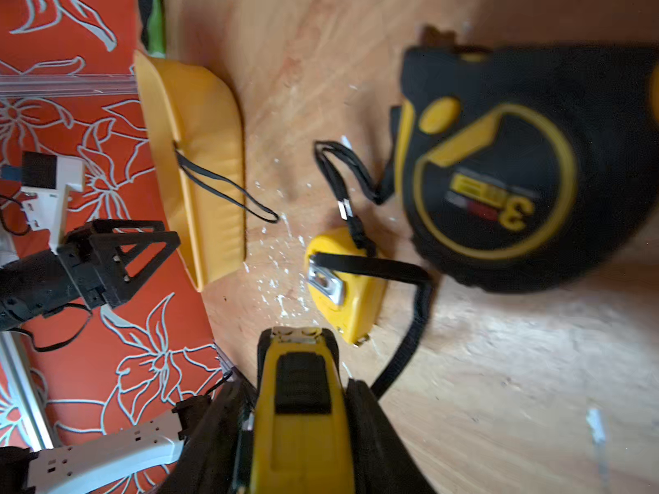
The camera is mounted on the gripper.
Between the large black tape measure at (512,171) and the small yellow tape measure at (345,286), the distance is 103 mm.
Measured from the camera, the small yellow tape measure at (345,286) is 161 mm away.
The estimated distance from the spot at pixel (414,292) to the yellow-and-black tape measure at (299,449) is 102 mm.
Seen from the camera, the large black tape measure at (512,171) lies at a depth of 73 mm.
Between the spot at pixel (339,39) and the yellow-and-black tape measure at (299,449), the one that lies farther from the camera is the spot at pixel (339,39).
